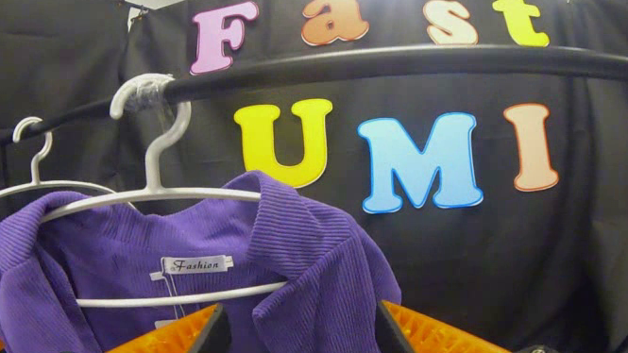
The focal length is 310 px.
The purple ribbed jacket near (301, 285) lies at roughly twenty-two centimetres from the camera.
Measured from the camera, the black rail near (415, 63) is fourteen centimetres away.
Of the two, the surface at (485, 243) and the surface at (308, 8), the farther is the surface at (308, 8).
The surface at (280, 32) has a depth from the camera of one hundred eight centimetres.
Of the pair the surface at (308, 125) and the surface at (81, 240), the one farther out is the surface at (308, 125).
